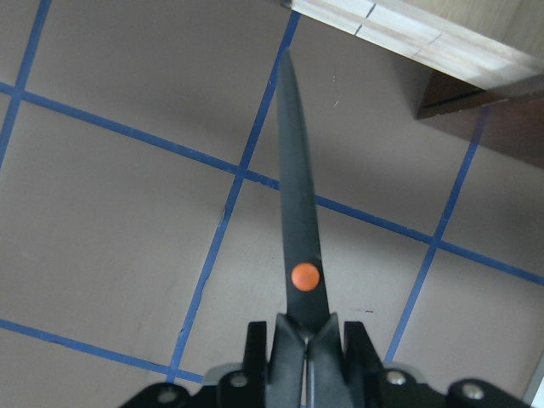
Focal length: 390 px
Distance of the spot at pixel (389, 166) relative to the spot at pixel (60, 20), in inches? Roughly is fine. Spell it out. fifteen inches
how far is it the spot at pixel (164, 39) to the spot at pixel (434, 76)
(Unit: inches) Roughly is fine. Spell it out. eleven inches
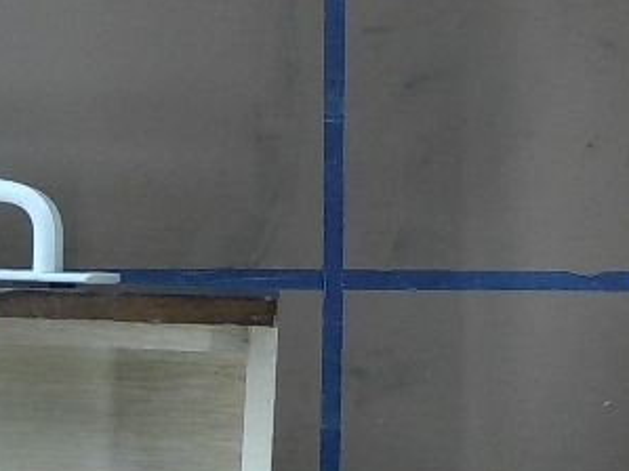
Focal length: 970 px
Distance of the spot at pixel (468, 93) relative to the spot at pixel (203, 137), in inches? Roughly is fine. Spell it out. five inches
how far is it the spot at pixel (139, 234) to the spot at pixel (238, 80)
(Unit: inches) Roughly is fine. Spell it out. three inches
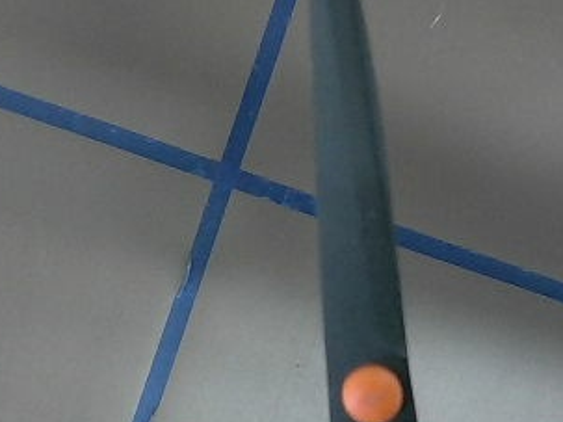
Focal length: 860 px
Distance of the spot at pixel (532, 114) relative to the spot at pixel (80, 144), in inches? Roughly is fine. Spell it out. nine inches
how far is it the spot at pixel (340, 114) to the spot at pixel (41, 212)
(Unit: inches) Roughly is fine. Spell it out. twelve inches
